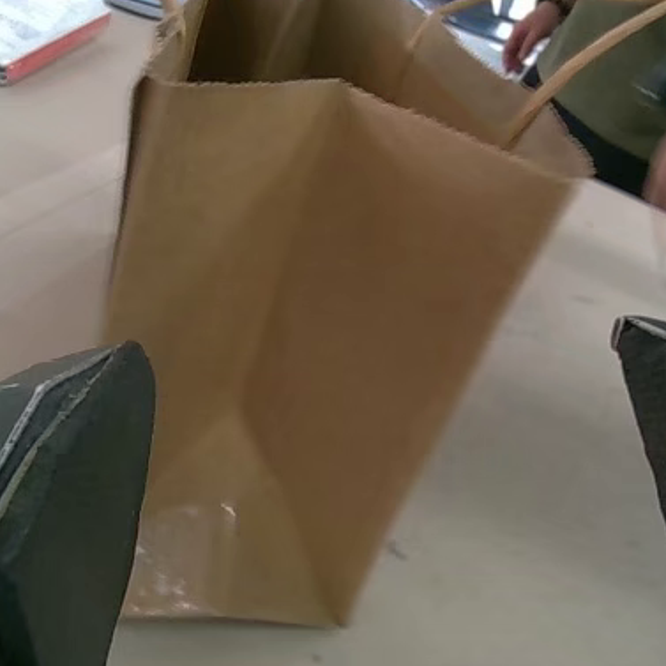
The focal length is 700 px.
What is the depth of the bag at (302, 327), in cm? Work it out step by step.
Actual size ≈ 8.6 cm
Edge pixels: (120, 229), (452, 409)
Size in pixels = √((452 − 120)² + (409 − 229)²) = 378 px
Depth = focal length × actual size ÷ size in pixels = 700 × 8.6 ÷ 378 = 15.9 cm
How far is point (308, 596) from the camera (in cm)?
20.7
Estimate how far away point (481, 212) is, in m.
0.149
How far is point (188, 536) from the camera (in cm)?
21.4
